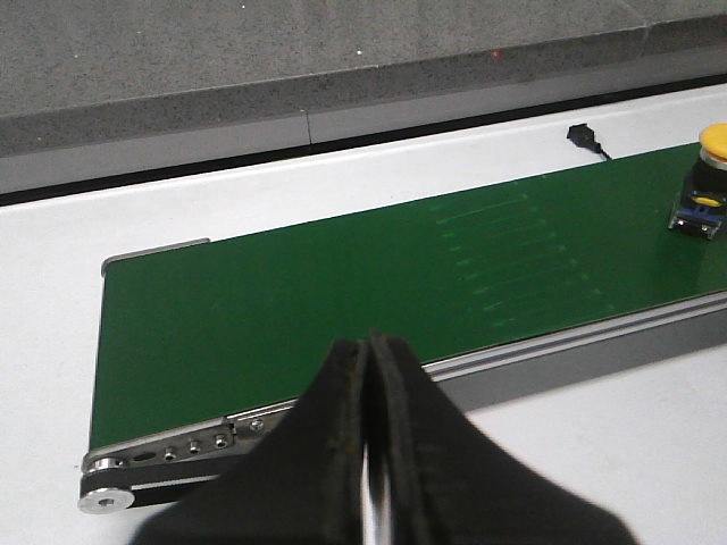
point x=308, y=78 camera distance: 55 cm.
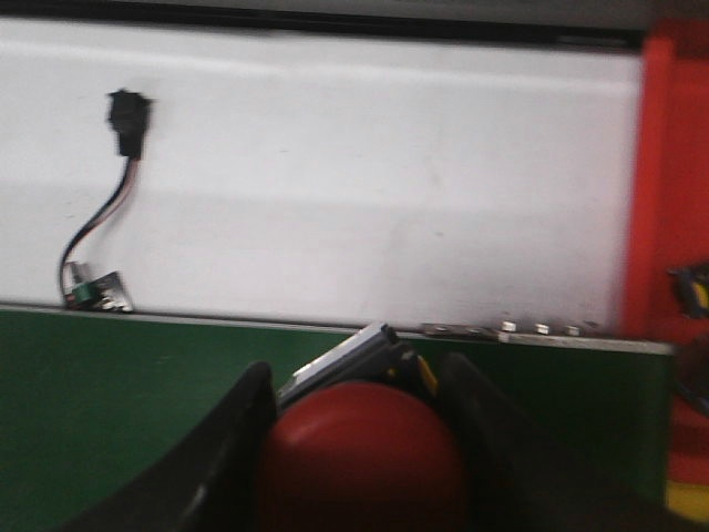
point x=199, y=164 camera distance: 34 cm.
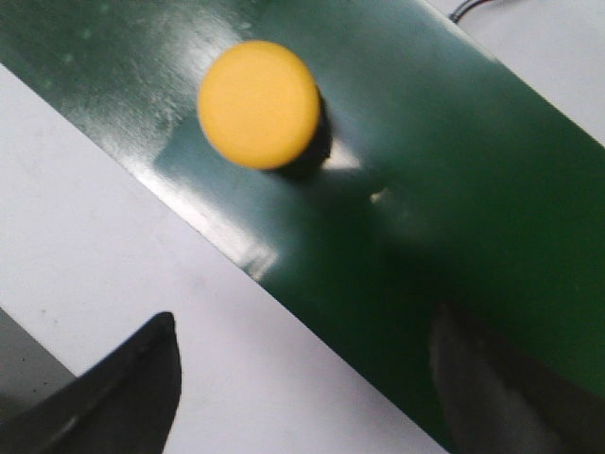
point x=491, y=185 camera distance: 21 cm.
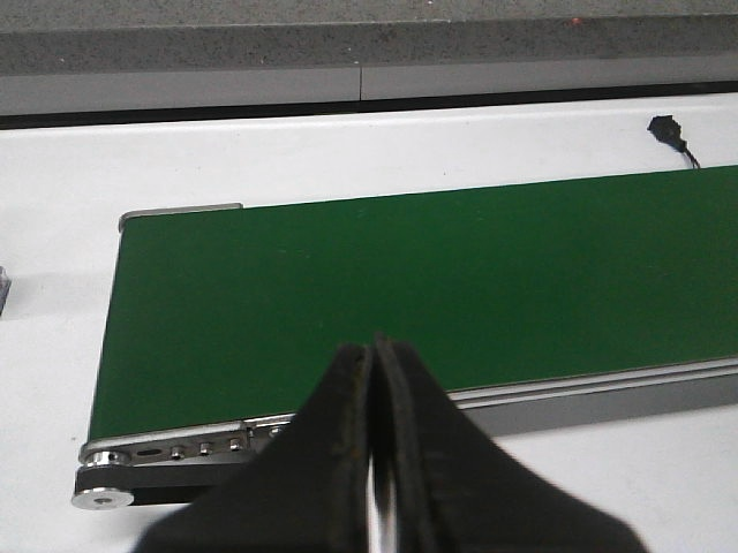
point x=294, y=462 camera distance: 7 cm.
